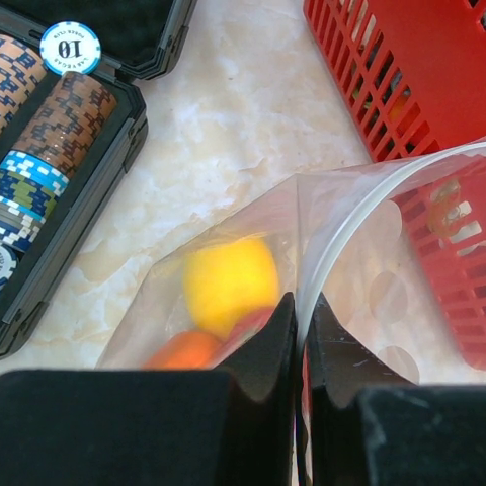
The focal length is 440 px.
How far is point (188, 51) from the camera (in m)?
0.399
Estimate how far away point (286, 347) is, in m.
0.097
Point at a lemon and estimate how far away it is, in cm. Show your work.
Pixel: (229, 270)
Edges: (221, 245), (239, 319)
Size in the image = √((239 - 221)² + (319 - 245)²) = 76 px
Physical size ≈ 5.1 cm
Distance = focal length × physical size / size in the image = 440 × 5.1 / 76 = 29.5 cm
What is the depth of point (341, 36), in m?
0.372
